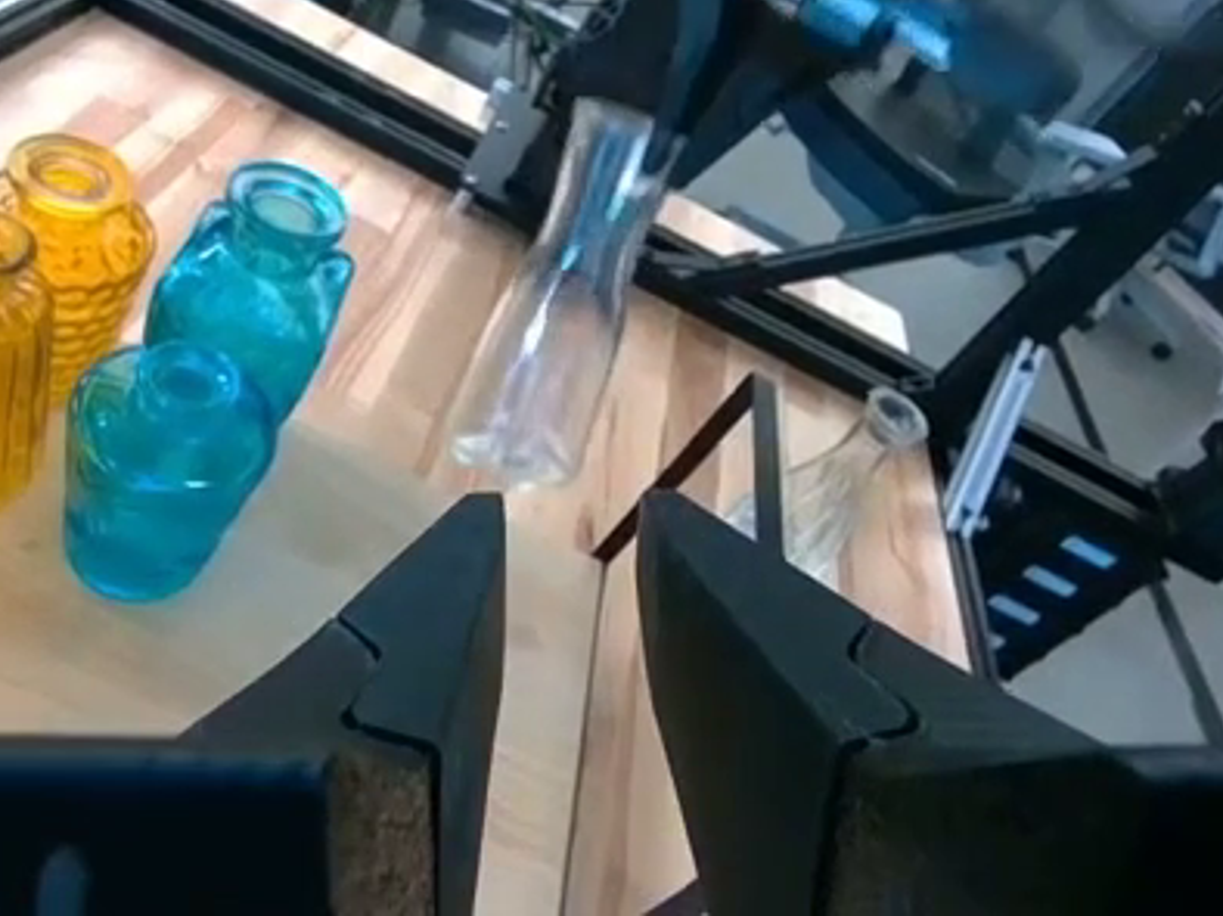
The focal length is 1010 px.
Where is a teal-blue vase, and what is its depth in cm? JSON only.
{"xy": [256, 281], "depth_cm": 37.1}
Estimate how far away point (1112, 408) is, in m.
3.276
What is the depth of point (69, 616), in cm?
36.3
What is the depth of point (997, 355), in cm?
76.7
